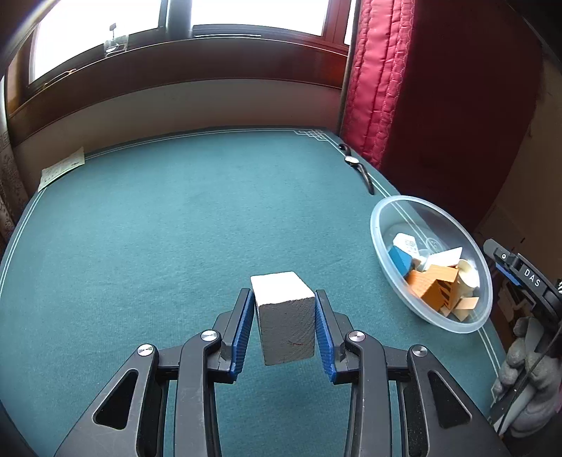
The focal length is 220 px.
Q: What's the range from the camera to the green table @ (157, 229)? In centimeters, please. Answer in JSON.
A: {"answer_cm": 23.4}
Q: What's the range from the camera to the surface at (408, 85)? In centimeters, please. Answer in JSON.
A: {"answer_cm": 28.4}
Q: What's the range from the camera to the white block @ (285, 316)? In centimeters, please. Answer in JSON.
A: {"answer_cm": 10.4}
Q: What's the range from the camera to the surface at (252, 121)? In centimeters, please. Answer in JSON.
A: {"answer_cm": 49.8}
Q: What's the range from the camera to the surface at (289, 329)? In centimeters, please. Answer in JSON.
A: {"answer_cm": 10.5}
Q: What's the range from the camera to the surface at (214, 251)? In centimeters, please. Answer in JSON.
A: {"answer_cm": 22.6}
